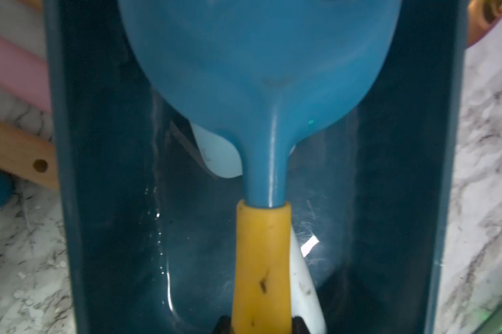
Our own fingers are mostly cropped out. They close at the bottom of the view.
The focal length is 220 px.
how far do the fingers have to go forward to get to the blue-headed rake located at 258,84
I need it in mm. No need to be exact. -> ~8 millimeters.
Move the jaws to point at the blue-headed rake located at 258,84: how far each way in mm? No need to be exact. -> Right 1 millimeter; up 87 millimeters.
